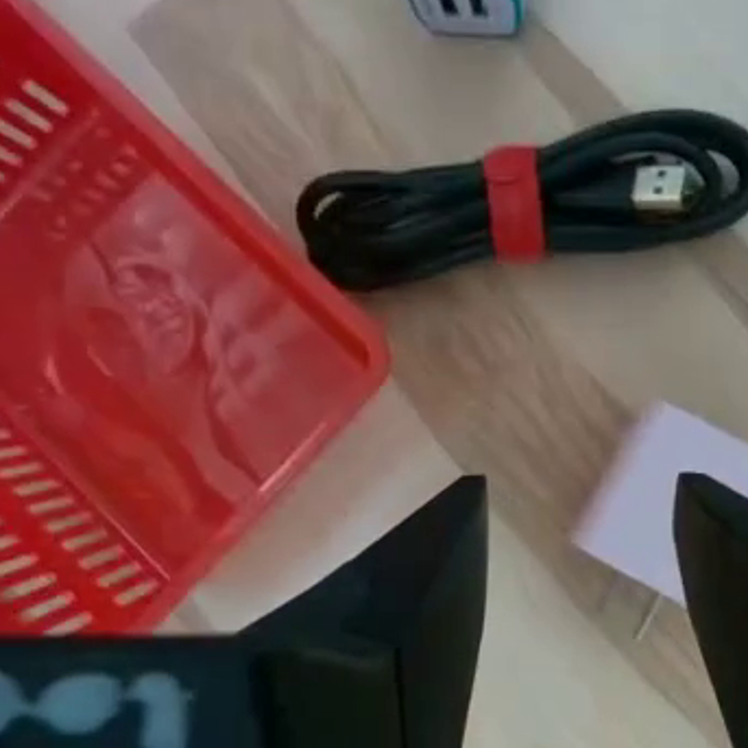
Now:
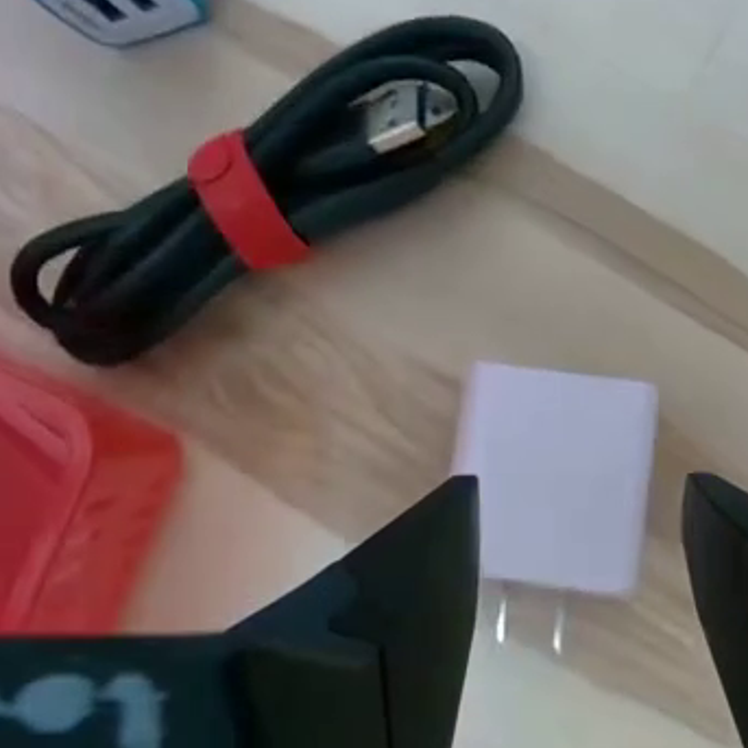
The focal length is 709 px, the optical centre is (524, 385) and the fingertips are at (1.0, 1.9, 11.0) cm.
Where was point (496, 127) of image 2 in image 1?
[730, 219]
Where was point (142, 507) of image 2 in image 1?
[333, 410]
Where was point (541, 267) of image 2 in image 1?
[713, 336]
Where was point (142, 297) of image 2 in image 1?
[403, 252]
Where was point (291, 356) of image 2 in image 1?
[488, 333]
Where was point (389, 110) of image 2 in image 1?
[656, 177]
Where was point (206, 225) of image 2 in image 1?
[480, 216]
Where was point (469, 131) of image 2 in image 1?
[712, 216]
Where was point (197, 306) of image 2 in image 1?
[437, 271]
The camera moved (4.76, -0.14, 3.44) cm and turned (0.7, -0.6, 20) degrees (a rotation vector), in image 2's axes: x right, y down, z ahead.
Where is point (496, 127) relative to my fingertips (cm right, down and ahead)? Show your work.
In image 1: (730, 219)
Lens distortion: small
Without the rotation = (730, 219) rotated by (-0.7, 0.6, -20) degrees = (669, 166)
Parallax in x = 669 - 496 = 173 px
Pixels from centre = 669 - 524 = 145 px
Depth = (focal length * move right - pixels from centre * move ahead) / parallax = (709 * 4.76 - 145 * 3.44) / 173 = (3374.84 - 498.8) / 173 = 2876.04 / 173 = 16.6 cm
Right of the camera = (x - centre x) * depth / focal length = (496 - 524) * 16.6 / 709 = -0.7 cm
Down from the camera = (y - centre y) * depth / focal length = (127 - 385) * 16.6 / 709 = -6.0 cm
From the fingertips = (right, down, depth) - fingertips = (-0.7, -6.0, 16.6) - (1.0, 1.9, 11.0) = (-1.7, -7.9, 5.6) cm
Between the fingers? no
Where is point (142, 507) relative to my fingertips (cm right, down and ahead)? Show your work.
In image 1: (333, 410)
Lens distortion: small
Without the rotation = (333, 410) rotated by (-0.7, 0.6, -20) degrees = (362, 481)
Parallax in x = 362 - 142 = 220 px
Pixels from centre = 362 - 524 = -162 px
Depth = (focal length * move right - pixels from centre * move ahead) / parallax = (709 * 4.76 - (-162) * 3.44) / 220 = (3374.84 - (-557.28)) / 220 = 3932.12 / 220 = 17.9 cm
Right of the camera = (x - centre x) * depth / focal length = (142 - 524) * 17.9 / 709 = -9.6 cm
Down from the camera = (y - centre y) * depth / focal length = (507 - 385) * 17.9 / 709 = 3.1 cm
From the fingertips = (right, down, depth) - fingertips = (-9.6, 3.1, 17.9) - (1.0, 1.9, 11.0) = (-10.6, 1.2, 6.9) cm
Between the fingers? no
